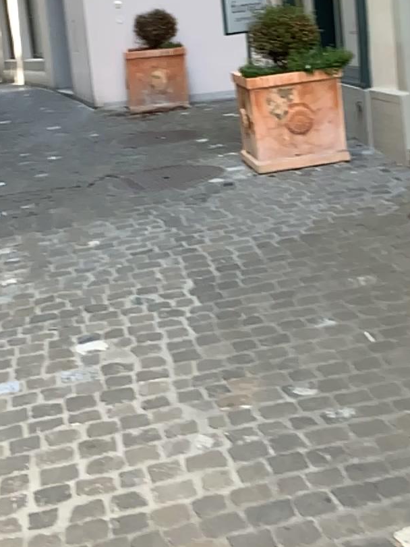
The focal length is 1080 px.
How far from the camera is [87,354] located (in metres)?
3.76

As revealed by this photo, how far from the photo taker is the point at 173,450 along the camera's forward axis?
2988 millimetres

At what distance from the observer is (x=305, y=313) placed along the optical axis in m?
3.90

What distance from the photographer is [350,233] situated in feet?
15.5

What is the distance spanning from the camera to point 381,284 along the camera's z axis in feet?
13.5

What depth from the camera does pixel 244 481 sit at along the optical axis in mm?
2780
